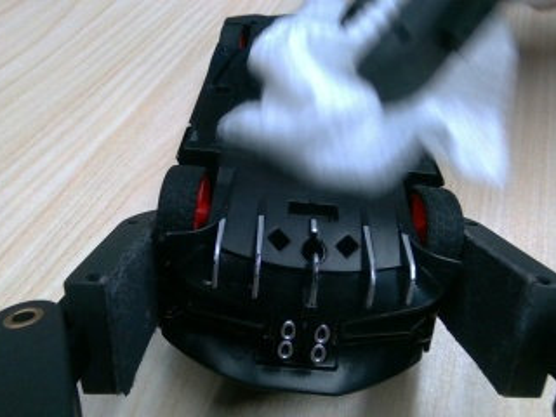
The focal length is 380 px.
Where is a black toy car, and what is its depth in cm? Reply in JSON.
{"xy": [306, 271], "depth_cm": 7.1}
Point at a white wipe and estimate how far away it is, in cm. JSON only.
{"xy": [348, 141], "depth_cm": 7.9}
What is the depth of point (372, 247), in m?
0.072
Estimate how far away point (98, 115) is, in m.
0.163
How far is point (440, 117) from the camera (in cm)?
9.2
